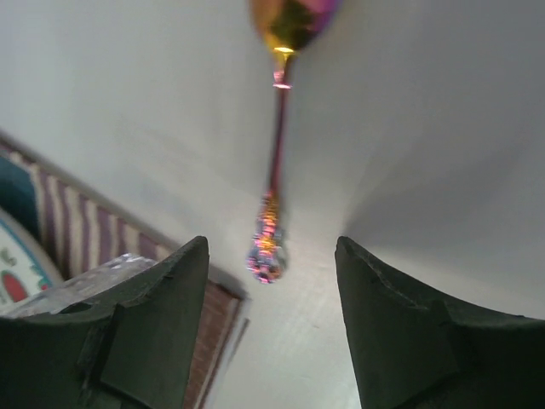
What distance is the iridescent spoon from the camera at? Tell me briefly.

Estimated at 0.12 metres.

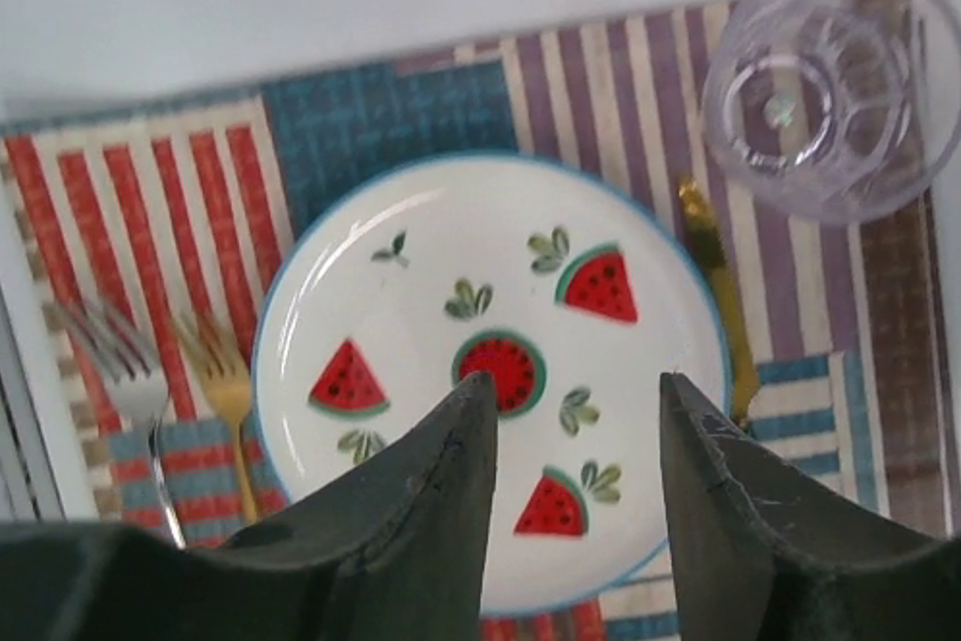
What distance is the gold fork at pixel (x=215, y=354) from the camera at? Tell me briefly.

Estimated at 0.34 metres.

